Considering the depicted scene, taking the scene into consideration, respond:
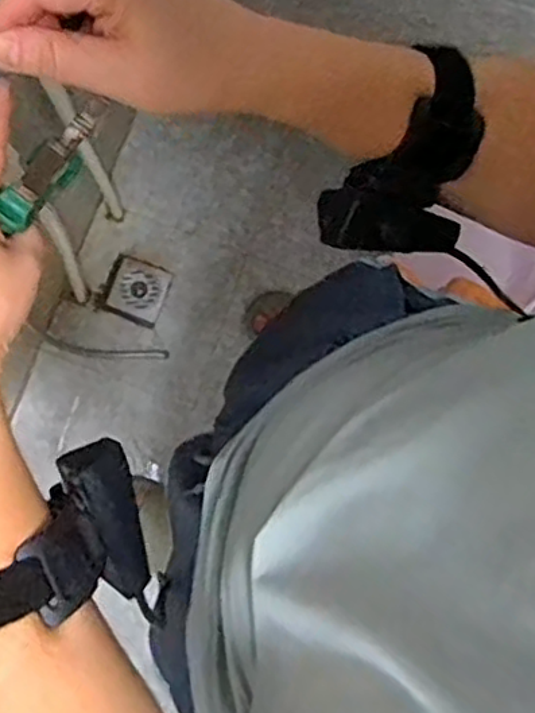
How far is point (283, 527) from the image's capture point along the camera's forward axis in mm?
386

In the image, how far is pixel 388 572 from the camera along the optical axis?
321 mm

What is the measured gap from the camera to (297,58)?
13.35 inches

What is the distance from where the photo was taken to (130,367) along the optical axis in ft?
4.45

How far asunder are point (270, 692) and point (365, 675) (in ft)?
0.31

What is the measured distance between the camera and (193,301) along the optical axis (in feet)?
4.57

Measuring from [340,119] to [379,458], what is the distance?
15.5 centimetres

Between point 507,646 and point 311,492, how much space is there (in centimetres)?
13.2

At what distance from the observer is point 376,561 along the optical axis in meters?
0.33

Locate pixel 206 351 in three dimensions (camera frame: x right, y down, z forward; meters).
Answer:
(-0.117, -0.020, 1.391)

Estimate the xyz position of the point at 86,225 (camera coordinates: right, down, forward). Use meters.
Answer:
(-0.334, -0.241, 1.342)

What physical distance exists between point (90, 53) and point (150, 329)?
108.6 cm

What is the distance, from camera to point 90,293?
1.35 m

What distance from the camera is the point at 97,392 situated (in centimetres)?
135.2

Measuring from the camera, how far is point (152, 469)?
1.41 meters

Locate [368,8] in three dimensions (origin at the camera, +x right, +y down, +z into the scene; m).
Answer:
(0.135, -0.466, 0.971)
